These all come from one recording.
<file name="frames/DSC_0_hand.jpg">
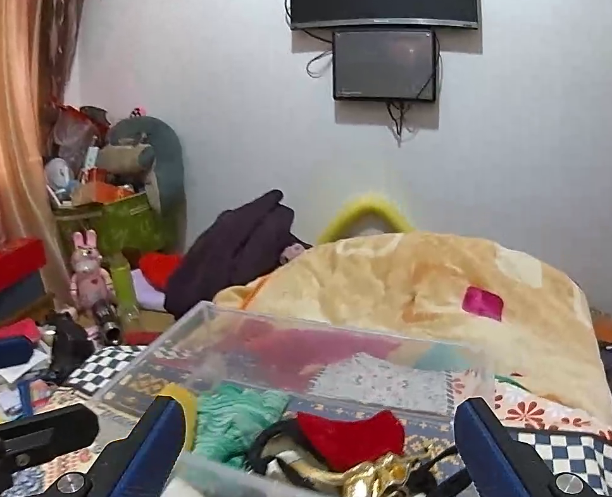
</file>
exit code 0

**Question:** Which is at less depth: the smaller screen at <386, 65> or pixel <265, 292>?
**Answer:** pixel <265, 292>

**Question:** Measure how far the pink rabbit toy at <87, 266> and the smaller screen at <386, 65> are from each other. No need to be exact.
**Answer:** 1.23 m

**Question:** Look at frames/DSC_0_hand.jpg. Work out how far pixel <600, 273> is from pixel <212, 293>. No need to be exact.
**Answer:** 1.55 m

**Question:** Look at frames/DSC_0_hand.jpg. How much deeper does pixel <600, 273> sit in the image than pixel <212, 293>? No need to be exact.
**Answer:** 0.45 m

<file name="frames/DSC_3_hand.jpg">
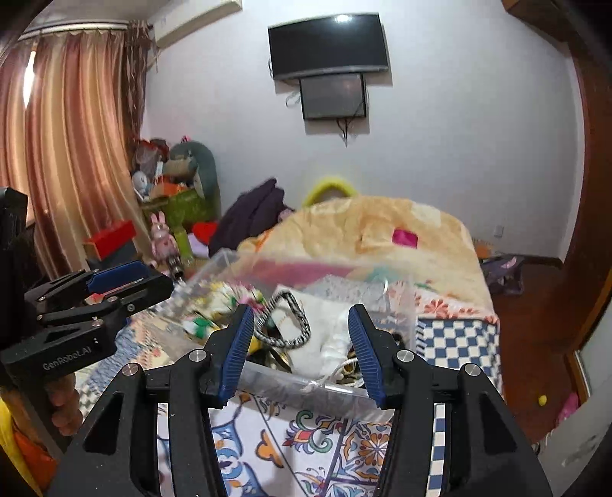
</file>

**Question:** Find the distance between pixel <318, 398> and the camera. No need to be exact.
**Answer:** 0.16 m

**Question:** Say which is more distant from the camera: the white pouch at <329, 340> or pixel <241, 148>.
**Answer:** pixel <241, 148>

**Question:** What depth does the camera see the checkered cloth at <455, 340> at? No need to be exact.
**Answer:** 0.22 m

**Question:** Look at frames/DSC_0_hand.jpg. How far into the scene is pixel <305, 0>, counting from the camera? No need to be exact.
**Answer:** 1.35 m

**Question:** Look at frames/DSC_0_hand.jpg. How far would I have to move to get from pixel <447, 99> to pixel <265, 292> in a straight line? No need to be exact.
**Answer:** 1.08 m

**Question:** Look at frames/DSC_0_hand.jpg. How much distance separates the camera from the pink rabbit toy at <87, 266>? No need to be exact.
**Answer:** 1.04 m

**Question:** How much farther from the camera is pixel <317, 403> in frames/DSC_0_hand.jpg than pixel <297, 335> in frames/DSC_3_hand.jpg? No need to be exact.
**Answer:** 0.14 m

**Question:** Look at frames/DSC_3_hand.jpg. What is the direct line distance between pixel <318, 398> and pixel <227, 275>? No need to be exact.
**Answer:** 0.23 m

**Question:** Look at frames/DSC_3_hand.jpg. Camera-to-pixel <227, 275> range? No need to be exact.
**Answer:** 0.34 m

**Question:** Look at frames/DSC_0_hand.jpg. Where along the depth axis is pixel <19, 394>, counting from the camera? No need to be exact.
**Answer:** 0.64 m

